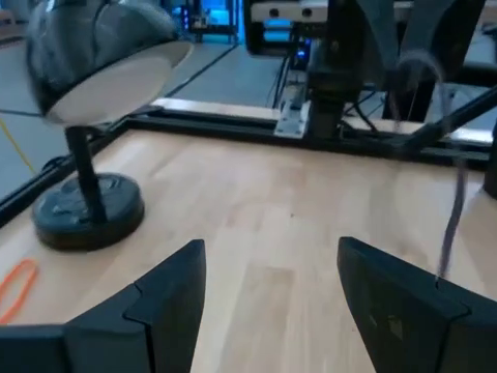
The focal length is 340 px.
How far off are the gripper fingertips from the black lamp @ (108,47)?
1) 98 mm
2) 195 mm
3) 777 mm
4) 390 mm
2
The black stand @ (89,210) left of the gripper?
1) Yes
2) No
1
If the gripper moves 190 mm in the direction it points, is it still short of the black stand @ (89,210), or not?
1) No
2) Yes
2
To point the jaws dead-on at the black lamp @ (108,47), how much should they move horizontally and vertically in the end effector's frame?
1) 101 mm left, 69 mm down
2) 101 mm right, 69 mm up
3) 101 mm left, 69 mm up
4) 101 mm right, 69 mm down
3
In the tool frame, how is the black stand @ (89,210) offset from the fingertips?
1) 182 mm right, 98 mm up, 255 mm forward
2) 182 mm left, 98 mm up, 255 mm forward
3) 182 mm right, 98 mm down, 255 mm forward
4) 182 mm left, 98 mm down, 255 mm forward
4
